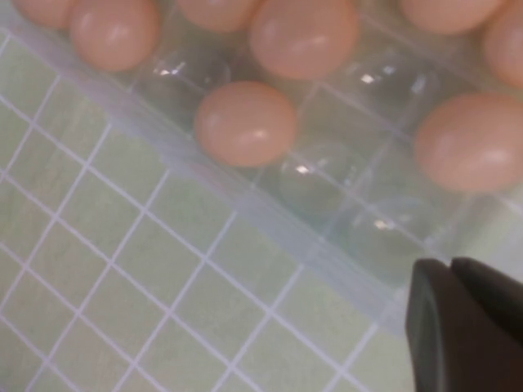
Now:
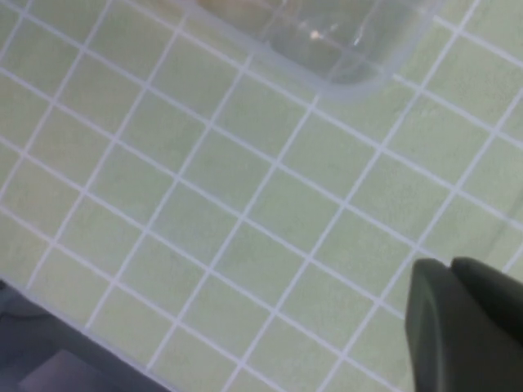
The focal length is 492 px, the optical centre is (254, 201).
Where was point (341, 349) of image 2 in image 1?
out of view
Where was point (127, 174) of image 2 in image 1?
[180, 351]
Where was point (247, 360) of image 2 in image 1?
out of view
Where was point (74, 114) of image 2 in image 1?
[134, 282]
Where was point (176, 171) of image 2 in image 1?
[230, 357]
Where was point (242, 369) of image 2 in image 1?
out of view
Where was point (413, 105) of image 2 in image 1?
hidden
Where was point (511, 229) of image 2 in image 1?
out of view
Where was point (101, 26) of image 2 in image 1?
[167, 196]
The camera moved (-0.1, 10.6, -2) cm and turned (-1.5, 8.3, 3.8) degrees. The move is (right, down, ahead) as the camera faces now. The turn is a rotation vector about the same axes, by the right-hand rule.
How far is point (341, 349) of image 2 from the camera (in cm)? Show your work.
Match in image 1: out of view, so can't triangulate
Estimated depth ≈ 29.9 cm
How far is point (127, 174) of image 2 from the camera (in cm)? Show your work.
Match in image 1: (180, 351)
Lens distortion: small
With the camera's turn undone = (180, 351) rotated by (1.5, -8.3, -3.8) degrees = (116, 349)
Parallax in y = 349 - 174 = 175 px
Pixels from centre = 349 - 201 = 148 px
Depth = (focal length × move down - pixels from centre × move ahead) / parallax = (492 × 10.6 - 148 × (-2)) / 175 = (5215.2 - (-296)) / 175 = 5511.2 / 175 = 31.5 cm
